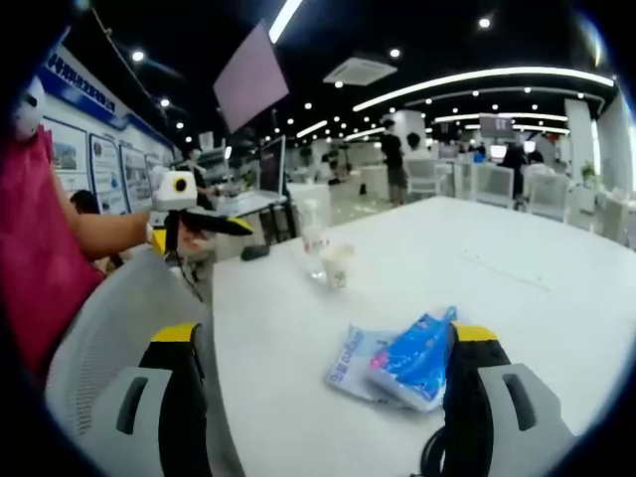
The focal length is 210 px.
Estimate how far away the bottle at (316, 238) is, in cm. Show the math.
Real size ≈ 5.2 cm
Edge pixels: (302, 240), (325, 237)
Size in pixels = √((325 - 302)² + (240 - 237)²) = 23 px
Distance from the camera = focal length · real size / size in pixels = 210 · 5.2 / 23 = 47.5 cm
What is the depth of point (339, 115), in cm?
544.0
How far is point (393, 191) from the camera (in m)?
3.751
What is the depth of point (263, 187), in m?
0.967
